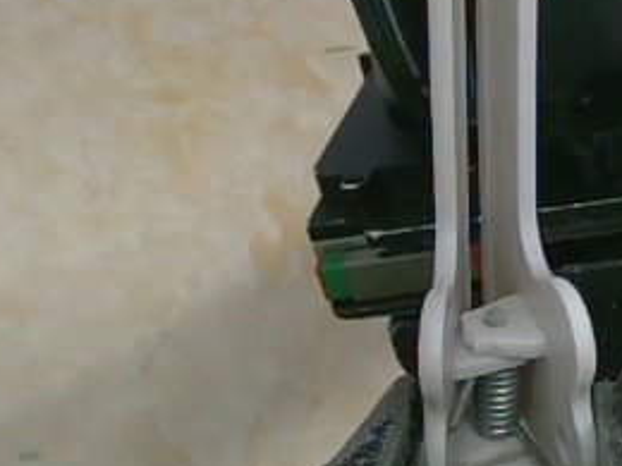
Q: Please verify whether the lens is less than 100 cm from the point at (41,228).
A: yes
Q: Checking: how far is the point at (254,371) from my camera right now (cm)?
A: 39.8 cm
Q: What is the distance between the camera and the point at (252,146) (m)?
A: 0.466 m
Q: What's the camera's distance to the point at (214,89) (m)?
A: 0.486 m
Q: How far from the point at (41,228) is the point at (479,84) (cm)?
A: 32.9 cm
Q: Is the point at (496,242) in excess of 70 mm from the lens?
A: yes
